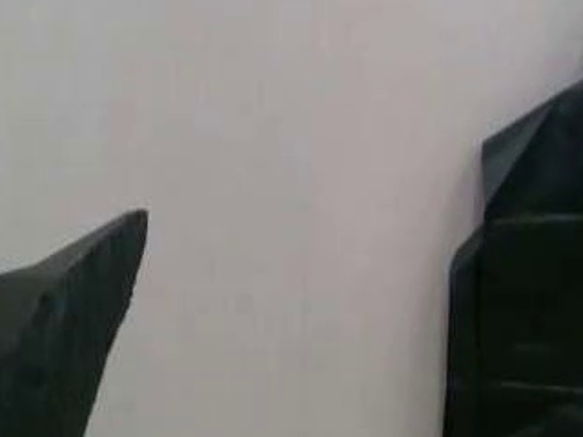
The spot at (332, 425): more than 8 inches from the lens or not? Yes
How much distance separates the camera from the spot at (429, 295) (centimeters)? ~45.5 centimeters
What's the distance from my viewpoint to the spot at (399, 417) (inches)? ~18.5 inches
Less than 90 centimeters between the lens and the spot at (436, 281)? Yes
